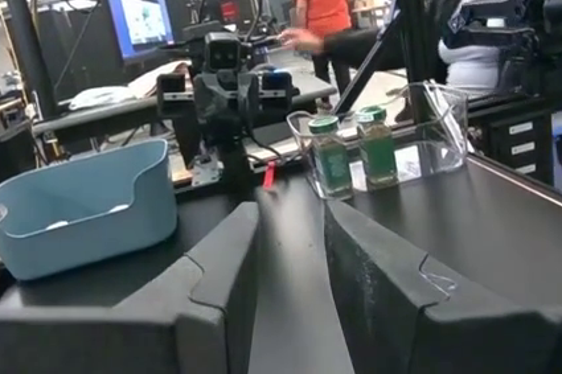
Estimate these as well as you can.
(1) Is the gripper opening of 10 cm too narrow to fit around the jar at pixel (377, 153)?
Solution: no
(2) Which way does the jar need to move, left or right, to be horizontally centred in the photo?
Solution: left
